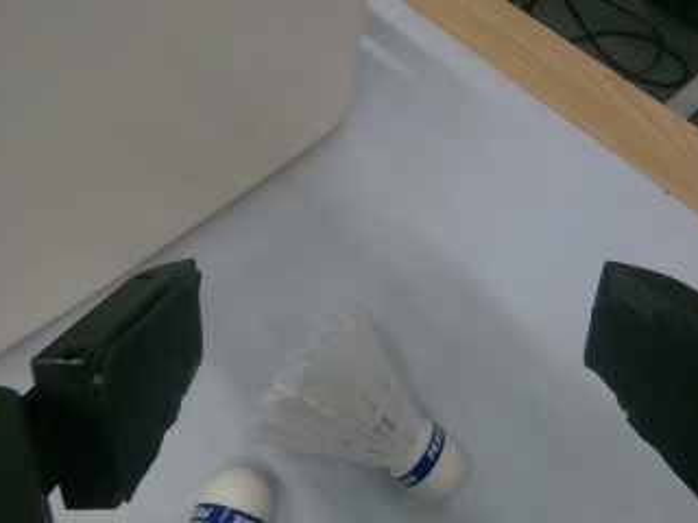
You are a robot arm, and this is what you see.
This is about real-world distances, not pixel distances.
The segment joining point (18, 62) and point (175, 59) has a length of 4.4 centimeters.
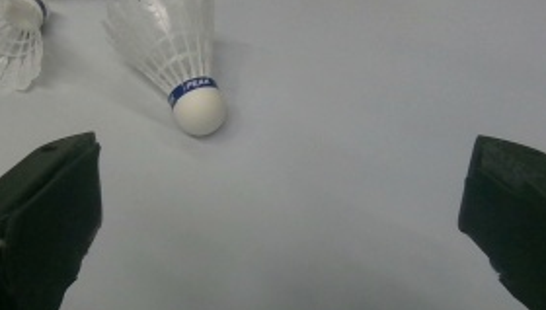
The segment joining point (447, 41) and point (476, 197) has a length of 21.6 centimeters.
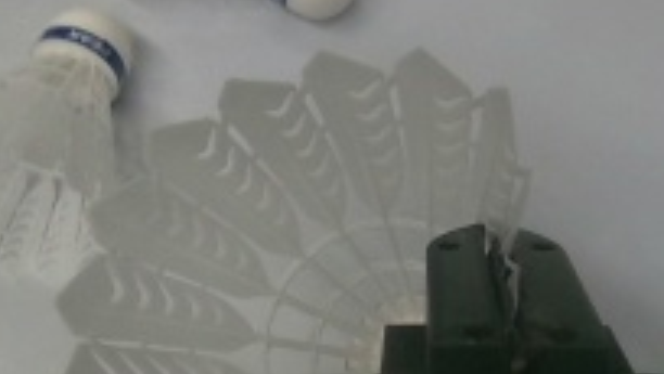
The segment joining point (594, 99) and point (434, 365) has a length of 16.1 centimeters.
